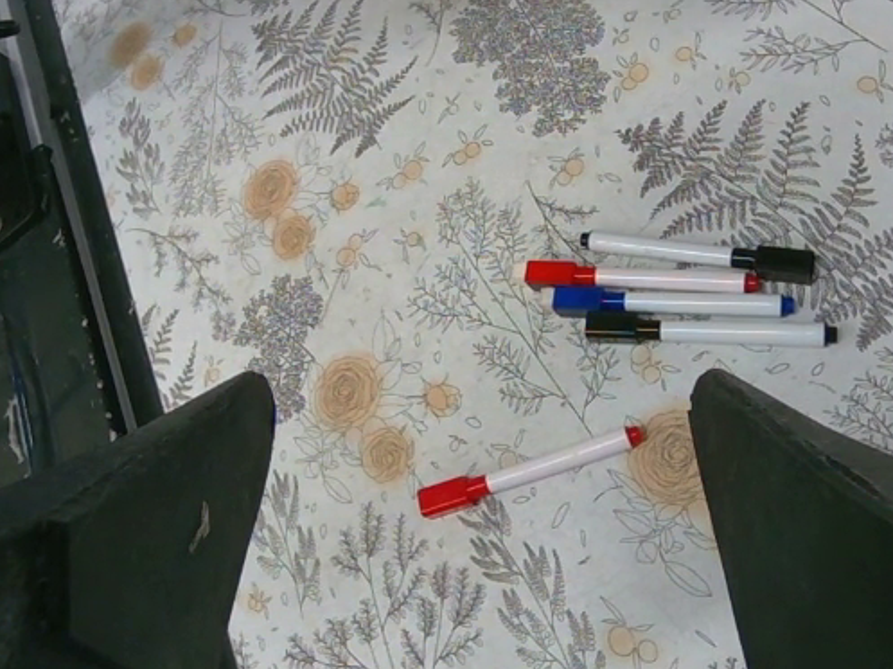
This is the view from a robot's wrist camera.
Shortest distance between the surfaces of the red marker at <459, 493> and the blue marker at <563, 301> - 0.050 meters
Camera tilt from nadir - 31°
